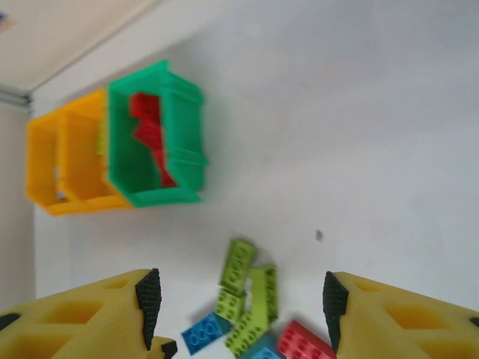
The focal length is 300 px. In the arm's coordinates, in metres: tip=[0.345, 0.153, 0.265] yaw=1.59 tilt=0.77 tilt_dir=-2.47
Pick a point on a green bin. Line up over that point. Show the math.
Green bin: at (152, 135)
Going straight down, the gripper lands at: (363, 236)
Error right in the image ~ -0.265 m
Error up in the image ~ 0.134 m
Image right, in the arm's axes = (cos(yaw), sin(yaw)) = (cos(1.59), sin(1.59)) = (-0.019, 1.000)
Image up, in the arm's axes = (-sin(yaw), cos(yaw)) = (-1.000, -0.019)
Move = error right * image right + error up * image up = -0.265 * (-0.019, 1.000) + 0.134 * (-1.000, -0.019) = (-0.129, -0.268) m
New position = tip + move = (0.345, 0.153) + (-0.129, -0.268) = (0.216, -0.115) m
Distance to move = sqrt((-0.129)**2 + (-0.268)**2) = 0.297 m
Lined up already (within 0.02 m)? 0.297 >= 0.02, so no
